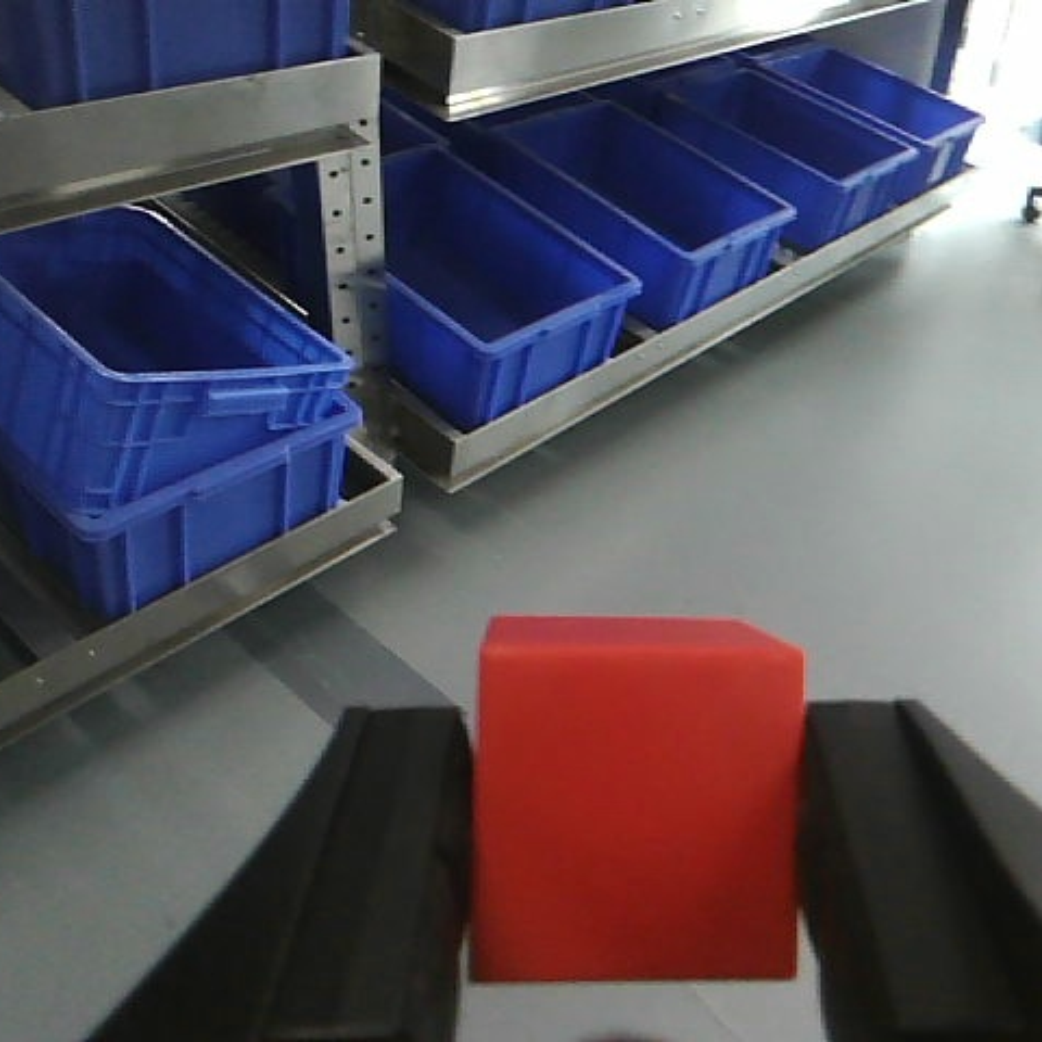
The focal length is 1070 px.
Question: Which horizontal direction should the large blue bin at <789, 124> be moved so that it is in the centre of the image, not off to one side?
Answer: Left.

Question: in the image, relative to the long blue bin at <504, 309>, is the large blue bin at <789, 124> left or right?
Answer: Right.

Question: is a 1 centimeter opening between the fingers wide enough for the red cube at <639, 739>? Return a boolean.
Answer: False

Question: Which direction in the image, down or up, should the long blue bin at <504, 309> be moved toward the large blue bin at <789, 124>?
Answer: Up.

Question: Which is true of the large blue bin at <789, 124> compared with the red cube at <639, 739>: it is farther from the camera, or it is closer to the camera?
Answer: Farther.

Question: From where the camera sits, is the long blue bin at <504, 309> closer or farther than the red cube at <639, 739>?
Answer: Farther.

